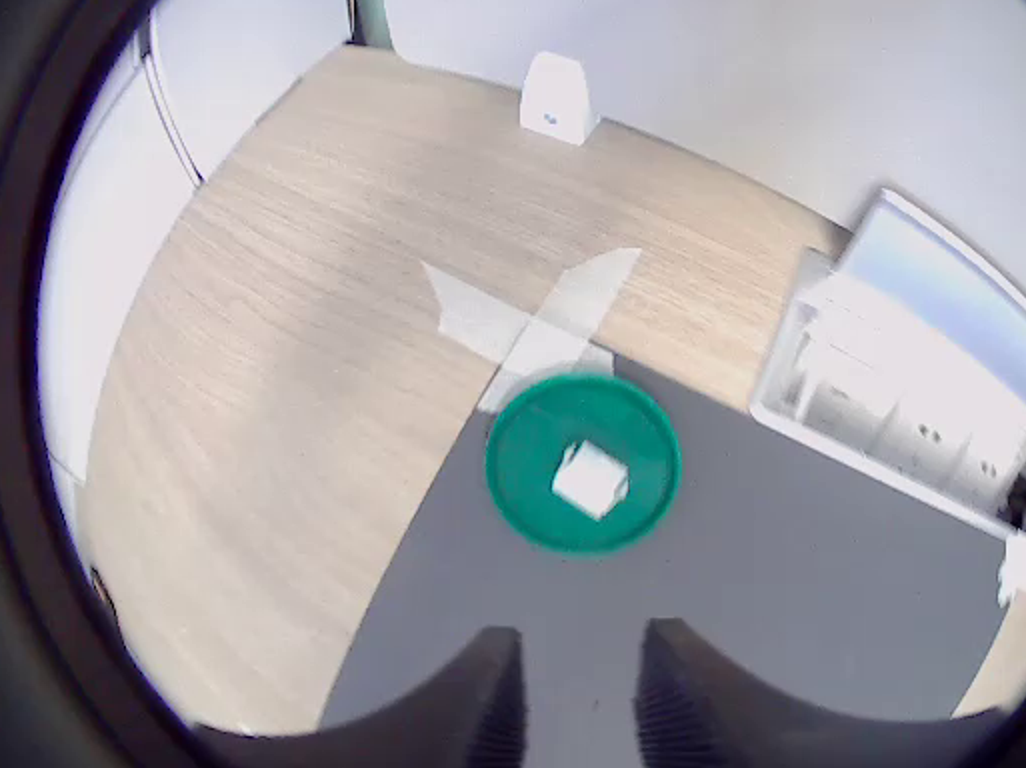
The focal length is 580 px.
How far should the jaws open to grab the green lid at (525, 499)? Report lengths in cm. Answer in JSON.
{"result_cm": 8.7}

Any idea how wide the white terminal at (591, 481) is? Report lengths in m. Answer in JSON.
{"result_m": 0.029}

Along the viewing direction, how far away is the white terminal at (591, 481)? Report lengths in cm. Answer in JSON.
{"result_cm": 23.9}

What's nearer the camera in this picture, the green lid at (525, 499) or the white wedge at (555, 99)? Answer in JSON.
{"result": "green lid"}

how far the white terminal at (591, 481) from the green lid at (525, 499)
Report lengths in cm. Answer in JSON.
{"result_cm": 3.1}

